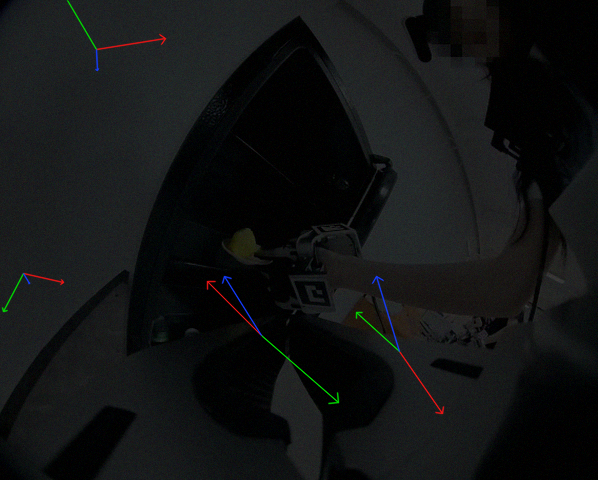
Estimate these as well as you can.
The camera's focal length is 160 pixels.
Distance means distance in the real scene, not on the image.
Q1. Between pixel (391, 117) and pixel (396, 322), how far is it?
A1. 179.4 cm or so.

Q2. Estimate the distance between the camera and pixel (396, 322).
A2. It's roughly 131.0 cm from the lens.

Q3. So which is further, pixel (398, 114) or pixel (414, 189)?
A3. My answer is pixel (414, 189).

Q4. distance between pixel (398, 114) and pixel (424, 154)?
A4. It comes to 53.0 cm.

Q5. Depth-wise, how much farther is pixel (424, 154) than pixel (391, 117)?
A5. 26.5 cm, approximately.

